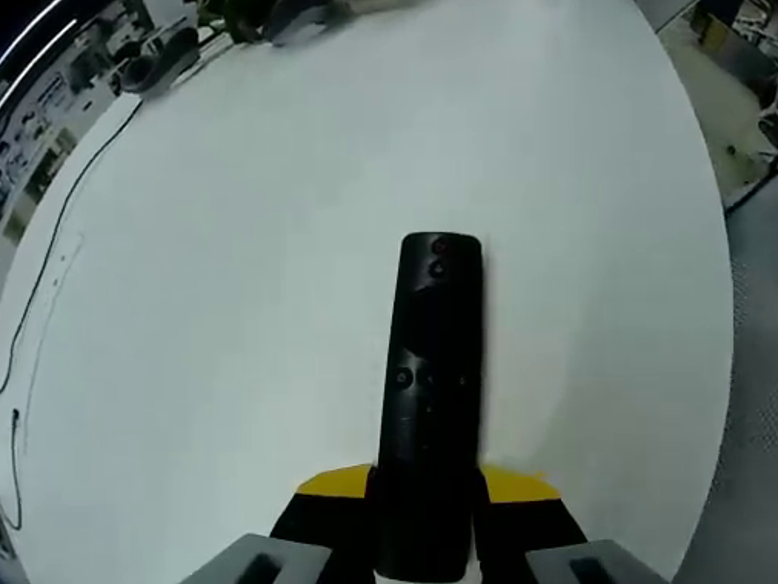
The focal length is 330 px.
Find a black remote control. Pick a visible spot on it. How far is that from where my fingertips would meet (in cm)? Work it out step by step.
Where the fingertips would meet: at (423, 431), depth: about 12.4 cm
Black remote control: at (425, 472), depth: about 10.3 cm
Forward = object depth - fingertip depth = 10.3 - 12.4 = -2.1 cm
Right of the fingertips: about 0.1 cm
Down from the fingertips: about 0.8 cm
Total distance = sqrt(forward^2 + right^2 + down^2) = sqrt((-2.1)^2 + 0.1^2 + 0.8^2) = 2.2 cm
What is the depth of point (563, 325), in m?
0.143
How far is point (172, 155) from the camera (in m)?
0.214
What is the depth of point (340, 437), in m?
0.129
